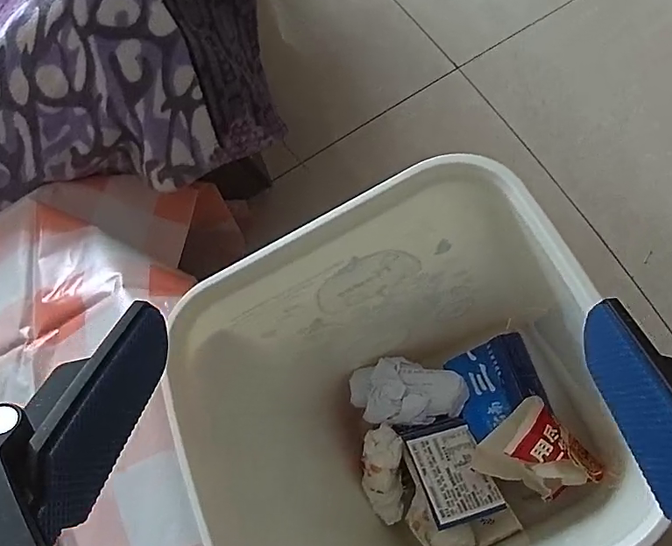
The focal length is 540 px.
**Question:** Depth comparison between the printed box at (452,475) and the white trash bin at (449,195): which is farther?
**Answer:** The printed box

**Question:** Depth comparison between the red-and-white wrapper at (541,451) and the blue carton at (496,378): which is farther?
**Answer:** The blue carton

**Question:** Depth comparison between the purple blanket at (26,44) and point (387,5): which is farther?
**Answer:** Point (387,5)

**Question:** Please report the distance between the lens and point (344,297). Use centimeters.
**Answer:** Roughly 35.1 cm

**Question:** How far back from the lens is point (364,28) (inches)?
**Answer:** Roughly 28.0 in

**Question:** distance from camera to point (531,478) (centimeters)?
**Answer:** Roughly 36.8 cm

